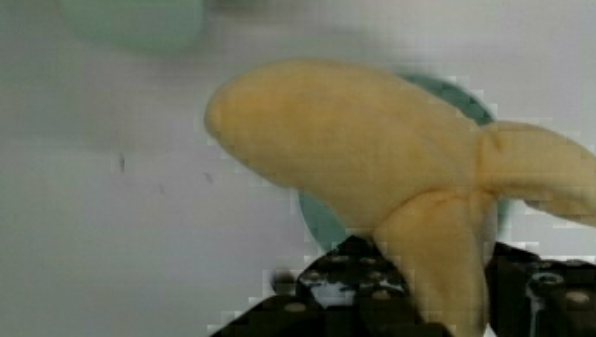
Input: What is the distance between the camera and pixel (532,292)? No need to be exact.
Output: 12 cm
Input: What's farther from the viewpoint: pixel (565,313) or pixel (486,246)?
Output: pixel (486,246)
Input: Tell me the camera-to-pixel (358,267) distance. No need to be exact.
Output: 13 cm
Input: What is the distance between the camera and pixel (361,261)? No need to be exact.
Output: 14 cm
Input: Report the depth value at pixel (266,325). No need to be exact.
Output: 10 cm
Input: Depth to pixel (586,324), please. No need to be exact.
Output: 10 cm
